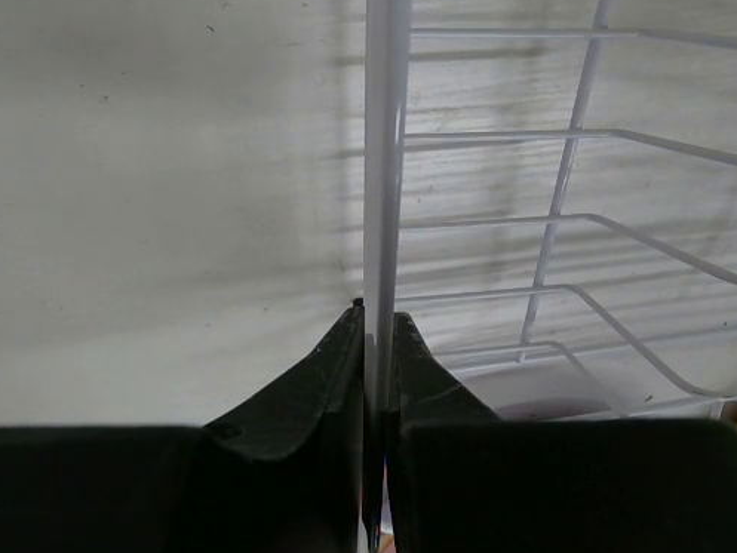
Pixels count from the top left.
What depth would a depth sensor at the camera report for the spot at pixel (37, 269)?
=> around 19.6 cm
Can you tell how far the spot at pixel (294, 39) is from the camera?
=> around 16.2 cm
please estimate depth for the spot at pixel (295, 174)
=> around 19.0 cm
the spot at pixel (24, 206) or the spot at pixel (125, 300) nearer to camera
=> the spot at pixel (24, 206)
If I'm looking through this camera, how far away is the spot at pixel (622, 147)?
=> around 20.7 cm
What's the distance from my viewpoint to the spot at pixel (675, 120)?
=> around 20.3 cm
